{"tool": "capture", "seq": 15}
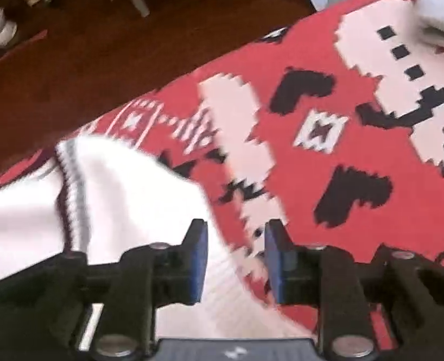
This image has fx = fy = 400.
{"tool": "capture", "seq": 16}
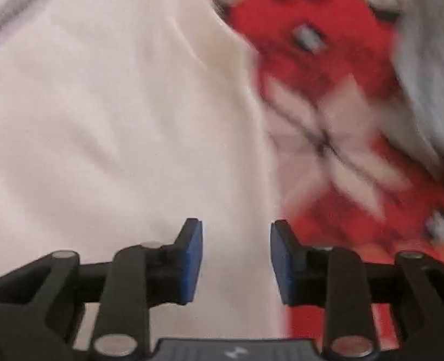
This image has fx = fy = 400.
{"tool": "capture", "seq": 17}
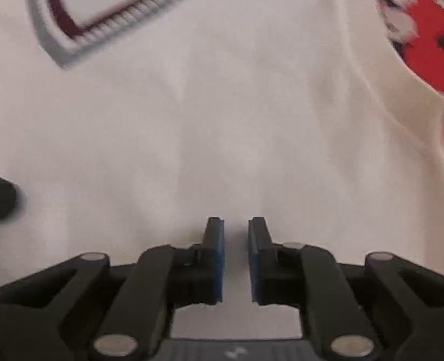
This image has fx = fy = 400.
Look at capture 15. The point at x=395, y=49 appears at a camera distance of 219 millimeters.
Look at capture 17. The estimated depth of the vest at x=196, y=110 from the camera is 196 millimeters.
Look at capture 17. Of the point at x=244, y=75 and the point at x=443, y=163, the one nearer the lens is the point at x=443, y=163.
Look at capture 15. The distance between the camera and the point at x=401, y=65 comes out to 213 millimeters.
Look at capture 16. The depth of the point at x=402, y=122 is 211 millimeters.
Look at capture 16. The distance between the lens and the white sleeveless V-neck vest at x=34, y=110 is 219 millimeters.
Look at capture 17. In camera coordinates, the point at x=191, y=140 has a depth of 189 millimeters.
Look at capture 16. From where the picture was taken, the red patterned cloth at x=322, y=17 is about 242 millimeters away.
